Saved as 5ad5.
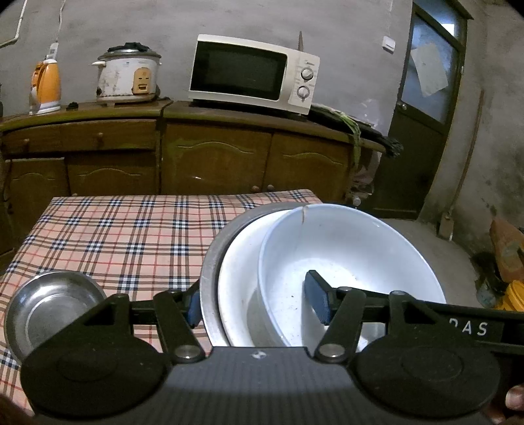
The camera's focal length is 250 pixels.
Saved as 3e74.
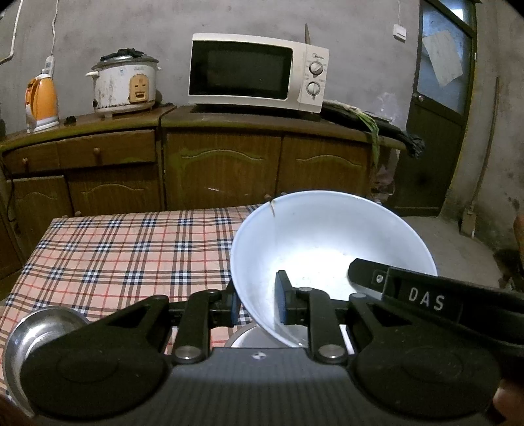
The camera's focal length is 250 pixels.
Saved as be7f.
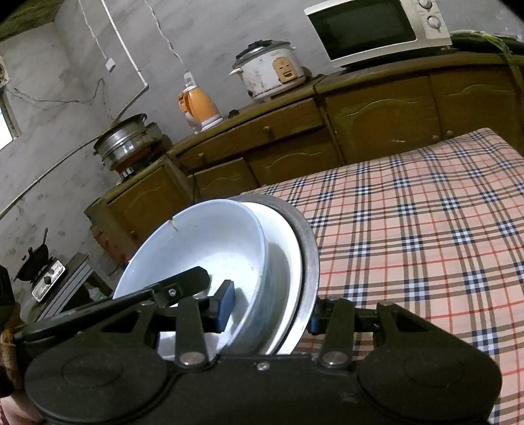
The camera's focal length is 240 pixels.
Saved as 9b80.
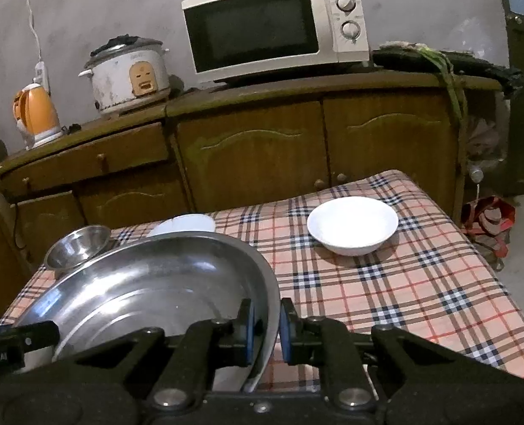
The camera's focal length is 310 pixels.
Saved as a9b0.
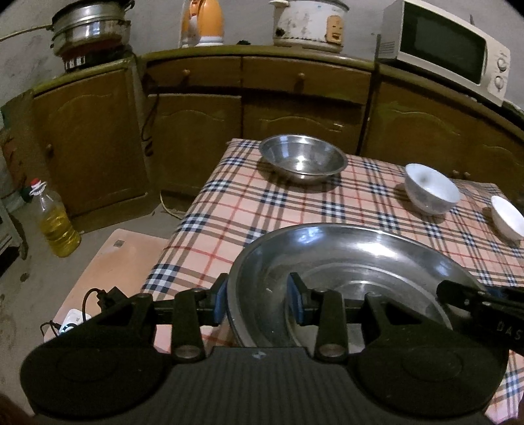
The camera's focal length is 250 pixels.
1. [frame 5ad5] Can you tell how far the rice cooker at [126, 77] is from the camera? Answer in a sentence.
The camera is separated from the rice cooker at [126, 77] by 0.706 m.
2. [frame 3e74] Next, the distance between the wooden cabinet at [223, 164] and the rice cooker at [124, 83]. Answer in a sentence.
The Euclidean distance from the wooden cabinet at [223, 164] to the rice cooker at [124, 83] measures 0.493 m.
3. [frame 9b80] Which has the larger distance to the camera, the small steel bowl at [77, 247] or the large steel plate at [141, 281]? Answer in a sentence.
From the camera's viewpoint, the farther of the small steel bowl at [77, 247] and the large steel plate at [141, 281] is the small steel bowl.
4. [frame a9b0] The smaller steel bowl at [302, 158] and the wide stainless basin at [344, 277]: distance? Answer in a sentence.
The direct distance between the smaller steel bowl at [302, 158] and the wide stainless basin at [344, 277] works out to 0.353 m.
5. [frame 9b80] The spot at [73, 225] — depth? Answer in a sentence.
Relative to the camera, the spot at [73, 225] sits at a depth of 0.933 m.
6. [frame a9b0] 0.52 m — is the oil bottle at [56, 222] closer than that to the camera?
No
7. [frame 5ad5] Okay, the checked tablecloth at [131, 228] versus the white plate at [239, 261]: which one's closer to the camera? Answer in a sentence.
Of the checked tablecloth at [131, 228] and the white plate at [239, 261], the camera is closer to the white plate.
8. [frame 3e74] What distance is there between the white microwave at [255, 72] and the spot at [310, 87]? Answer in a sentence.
distance from the white microwave at [255, 72] to the spot at [310, 87] is roughly 0.195 m
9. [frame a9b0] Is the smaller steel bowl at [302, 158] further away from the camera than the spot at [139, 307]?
Yes
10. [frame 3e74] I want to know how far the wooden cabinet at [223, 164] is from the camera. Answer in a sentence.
The wooden cabinet at [223, 164] has a depth from the camera of 0.763 m.
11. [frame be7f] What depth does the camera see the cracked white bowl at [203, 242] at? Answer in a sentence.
The camera is separated from the cracked white bowl at [203, 242] by 0.171 m.
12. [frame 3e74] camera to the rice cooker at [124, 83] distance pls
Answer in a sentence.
The rice cooker at [124, 83] is at a depth of 0.675 m.
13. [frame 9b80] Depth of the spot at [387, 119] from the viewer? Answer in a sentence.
Along the camera's viewing axis, the spot at [387, 119] is 0.727 m out.
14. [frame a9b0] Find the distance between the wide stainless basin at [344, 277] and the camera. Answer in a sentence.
The range from the camera to the wide stainless basin at [344, 277] is 0.191 m.
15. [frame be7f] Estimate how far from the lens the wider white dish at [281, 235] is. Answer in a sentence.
Measured from the camera, the wider white dish at [281, 235] is 0.132 m away.
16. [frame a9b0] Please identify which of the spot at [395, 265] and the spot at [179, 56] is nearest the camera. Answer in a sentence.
For the spot at [395, 265] versus the spot at [179, 56], closer to the camera is the spot at [395, 265].
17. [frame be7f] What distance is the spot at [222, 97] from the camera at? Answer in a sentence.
From where the picture was taken, the spot at [222, 97] is about 1.328 m away.
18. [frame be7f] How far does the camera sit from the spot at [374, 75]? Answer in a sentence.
The depth of the spot at [374, 75] is 0.587 m.
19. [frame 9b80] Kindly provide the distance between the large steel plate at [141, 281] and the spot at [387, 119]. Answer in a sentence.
The Euclidean distance from the large steel plate at [141, 281] to the spot at [387, 119] measures 0.709 m.
